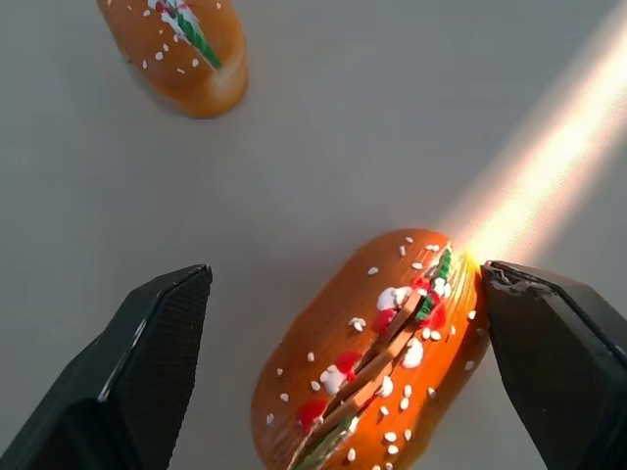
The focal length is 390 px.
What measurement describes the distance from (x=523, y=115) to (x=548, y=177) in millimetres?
25

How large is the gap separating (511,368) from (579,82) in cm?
11.4

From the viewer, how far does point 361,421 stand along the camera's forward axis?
8.3 centimetres

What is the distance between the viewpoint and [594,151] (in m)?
0.13

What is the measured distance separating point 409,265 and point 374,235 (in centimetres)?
3.7

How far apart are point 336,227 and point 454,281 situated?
0.178ft

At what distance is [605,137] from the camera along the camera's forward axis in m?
0.13

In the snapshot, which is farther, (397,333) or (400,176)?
(400,176)

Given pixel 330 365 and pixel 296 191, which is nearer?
pixel 330 365

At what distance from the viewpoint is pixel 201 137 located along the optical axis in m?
0.16

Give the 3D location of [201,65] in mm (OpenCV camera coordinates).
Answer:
(-38, -61, 137)

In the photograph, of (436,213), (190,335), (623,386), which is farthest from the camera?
(436,213)

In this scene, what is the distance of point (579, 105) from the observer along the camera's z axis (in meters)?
0.14

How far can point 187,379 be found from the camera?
8.5 centimetres

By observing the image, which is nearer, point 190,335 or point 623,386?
point 623,386

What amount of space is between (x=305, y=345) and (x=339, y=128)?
8.4 cm

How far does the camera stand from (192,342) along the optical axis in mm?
88

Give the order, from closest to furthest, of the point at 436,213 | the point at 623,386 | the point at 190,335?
the point at 623,386
the point at 190,335
the point at 436,213

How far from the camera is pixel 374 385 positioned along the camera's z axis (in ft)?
0.28

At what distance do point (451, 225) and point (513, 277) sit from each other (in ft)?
0.16

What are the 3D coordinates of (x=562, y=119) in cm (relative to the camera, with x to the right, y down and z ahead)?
(9.1, -4.2, 13.6)

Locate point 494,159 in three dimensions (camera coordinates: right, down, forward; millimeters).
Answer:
(66, -28, 137)

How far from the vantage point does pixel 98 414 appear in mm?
57
